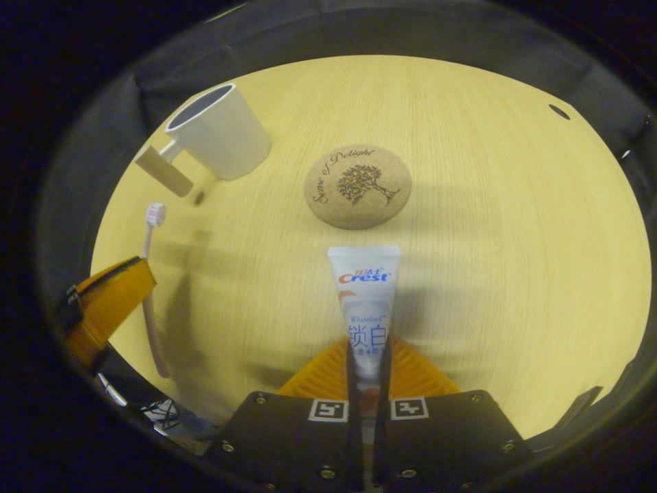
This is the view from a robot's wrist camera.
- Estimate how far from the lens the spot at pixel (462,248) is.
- About 12.8 cm.
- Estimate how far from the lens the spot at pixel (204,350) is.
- About 15.1 cm.
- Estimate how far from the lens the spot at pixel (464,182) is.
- About 14.1 cm.
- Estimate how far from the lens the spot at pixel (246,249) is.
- About 16.5 cm.
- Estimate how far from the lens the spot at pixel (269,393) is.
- About 7.3 cm.
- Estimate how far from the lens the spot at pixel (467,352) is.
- About 10.7 cm.
